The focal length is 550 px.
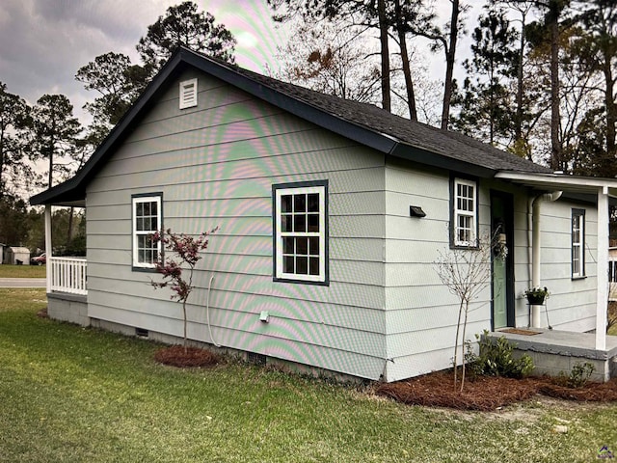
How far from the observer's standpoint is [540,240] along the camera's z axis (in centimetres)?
926

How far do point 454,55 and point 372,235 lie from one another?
52.3ft

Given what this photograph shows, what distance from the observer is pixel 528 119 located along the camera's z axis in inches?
783

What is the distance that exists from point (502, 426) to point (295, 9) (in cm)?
1515

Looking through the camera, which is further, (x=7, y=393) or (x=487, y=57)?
(x=487, y=57)

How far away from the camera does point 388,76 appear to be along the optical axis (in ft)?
63.1

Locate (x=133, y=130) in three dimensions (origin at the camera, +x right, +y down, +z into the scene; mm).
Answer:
(-3190, -1837, 10047)

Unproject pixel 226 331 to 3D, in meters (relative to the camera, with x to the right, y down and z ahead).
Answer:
(-1.22, 1.48, 8.15)

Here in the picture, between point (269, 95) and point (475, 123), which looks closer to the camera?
point (269, 95)

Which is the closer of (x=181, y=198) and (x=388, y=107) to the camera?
(x=181, y=198)

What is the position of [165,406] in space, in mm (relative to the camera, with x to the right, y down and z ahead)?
(-1483, 1812, 5707)

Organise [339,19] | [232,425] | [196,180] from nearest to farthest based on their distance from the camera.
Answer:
[232,425] → [196,180] → [339,19]

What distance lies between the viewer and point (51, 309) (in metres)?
12.3

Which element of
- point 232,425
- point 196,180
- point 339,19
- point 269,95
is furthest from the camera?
point 339,19

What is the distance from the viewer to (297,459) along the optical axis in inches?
171

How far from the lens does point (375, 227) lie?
6285 millimetres

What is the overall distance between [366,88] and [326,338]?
1642 centimetres

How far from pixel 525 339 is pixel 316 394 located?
3.06 metres

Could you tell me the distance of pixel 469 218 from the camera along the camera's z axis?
25.2 feet

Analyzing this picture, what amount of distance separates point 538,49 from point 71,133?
26.5 meters

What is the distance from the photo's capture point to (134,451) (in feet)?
14.5

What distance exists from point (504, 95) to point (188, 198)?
52.6 ft

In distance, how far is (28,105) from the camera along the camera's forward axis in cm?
3244
